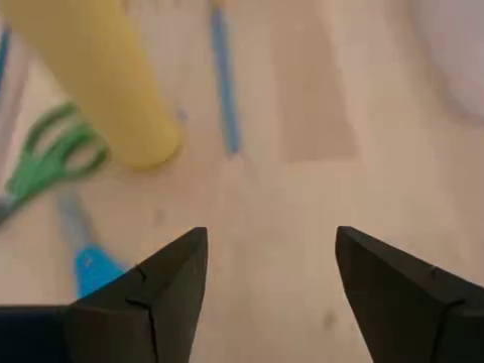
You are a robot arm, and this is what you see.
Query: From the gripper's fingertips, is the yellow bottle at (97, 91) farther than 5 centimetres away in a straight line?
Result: yes
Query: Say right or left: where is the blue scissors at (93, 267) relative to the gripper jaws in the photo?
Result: left
